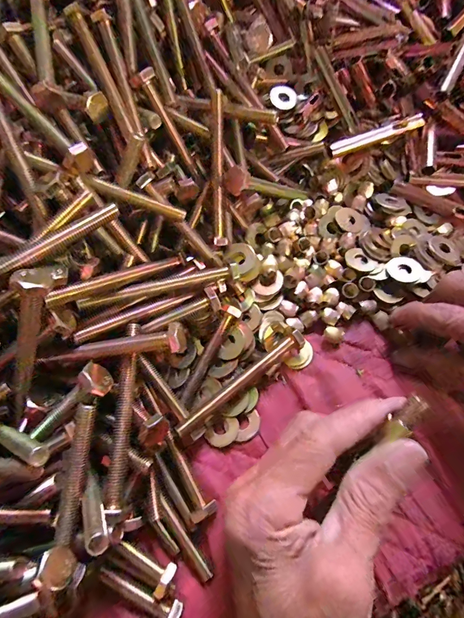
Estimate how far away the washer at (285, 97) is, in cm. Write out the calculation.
Edge pixels: (269, 97), (298, 97)
Real span: about 2.6 cm
Apparent span = 298 - 269 = 29 px
Focal length: about 350 px
Depth = focal length * real span / apparent span = 350 * 2.6 / 29 = 31.4 cm
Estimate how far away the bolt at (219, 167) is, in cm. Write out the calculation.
Edge pixels: (216, 89), (220, 246)
Real span: about 11.2 cm
Apparent span = sqrt((220 - 216)^2 + (246 - 89)^2) = 157 px
Depth = focal length * real span / apparent span = 350 * 11.2 / 157 = 25.0 cm
